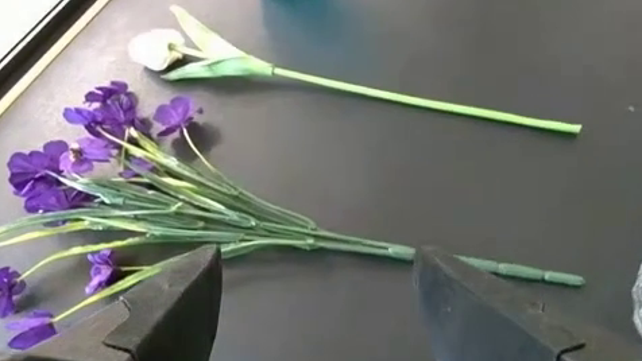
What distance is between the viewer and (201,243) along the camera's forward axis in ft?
0.848

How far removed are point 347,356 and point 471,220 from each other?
0.096m

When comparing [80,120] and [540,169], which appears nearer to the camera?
[540,169]

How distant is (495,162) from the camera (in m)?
0.252

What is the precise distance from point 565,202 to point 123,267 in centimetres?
25.1

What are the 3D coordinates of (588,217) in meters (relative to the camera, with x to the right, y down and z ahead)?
(0.131, 0.018, 0.225)

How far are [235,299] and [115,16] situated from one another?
32.6 centimetres

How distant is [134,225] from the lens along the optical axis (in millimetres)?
259

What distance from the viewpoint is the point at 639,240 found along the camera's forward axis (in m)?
0.215

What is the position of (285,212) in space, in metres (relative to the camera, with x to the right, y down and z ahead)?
(-0.022, 0.019, 0.259)

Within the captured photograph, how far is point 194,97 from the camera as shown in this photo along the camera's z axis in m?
0.331

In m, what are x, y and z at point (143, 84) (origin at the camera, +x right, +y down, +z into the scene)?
(-0.148, -0.080, 0.353)

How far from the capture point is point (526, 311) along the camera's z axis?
0.074m

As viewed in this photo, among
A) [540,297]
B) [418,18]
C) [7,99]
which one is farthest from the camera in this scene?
[7,99]

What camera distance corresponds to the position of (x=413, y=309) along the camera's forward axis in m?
0.219

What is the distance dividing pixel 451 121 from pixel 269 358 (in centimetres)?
17.2

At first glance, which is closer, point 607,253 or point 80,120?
point 607,253

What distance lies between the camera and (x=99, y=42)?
40.0 centimetres

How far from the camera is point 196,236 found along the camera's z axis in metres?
0.253

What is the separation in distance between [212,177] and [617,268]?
22.4cm

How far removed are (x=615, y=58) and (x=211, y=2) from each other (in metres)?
0.310

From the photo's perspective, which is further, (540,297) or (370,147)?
(370,147)

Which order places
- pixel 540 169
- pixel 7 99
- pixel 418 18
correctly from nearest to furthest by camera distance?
pixel 540 169, pixel 418 18, pixel 7 99
